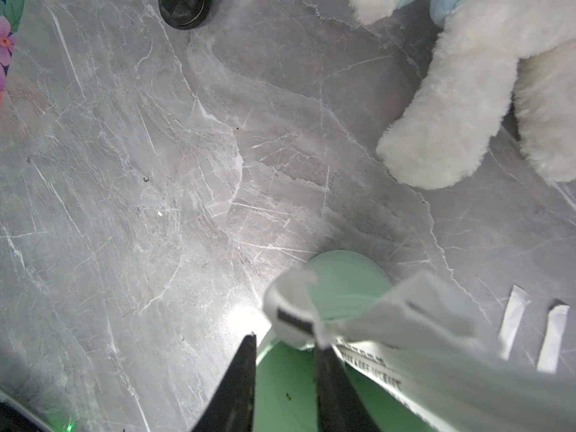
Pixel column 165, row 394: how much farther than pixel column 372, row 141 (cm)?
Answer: about 4 cm
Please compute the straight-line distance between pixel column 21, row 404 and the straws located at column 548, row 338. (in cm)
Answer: about 62 cm
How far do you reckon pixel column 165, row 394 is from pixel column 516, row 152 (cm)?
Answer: about 43 cm
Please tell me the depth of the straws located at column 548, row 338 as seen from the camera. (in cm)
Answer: about 22 cm
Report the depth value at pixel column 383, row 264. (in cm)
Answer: about 24 cm
